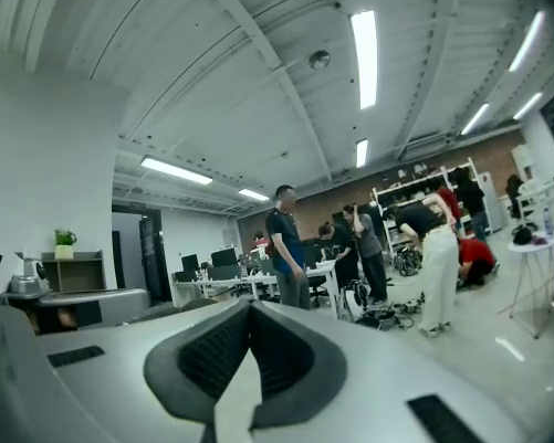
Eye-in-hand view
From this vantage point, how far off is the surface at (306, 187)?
Looks like 4.71 metres.

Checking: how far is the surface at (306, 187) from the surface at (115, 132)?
Approximately 4.39 metres.

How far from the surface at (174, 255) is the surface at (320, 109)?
Roughly 4.16 metres in a straight line.

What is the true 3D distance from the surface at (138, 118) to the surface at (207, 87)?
0.87 metres

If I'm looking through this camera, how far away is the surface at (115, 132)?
It's roughly 0.87 metres from the lens.

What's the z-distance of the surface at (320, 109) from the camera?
Somewhere near 2.11 metres.

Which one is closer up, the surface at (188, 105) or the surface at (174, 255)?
Pretty sure it's the surface at (188, 105).

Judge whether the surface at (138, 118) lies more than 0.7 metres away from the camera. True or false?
True.

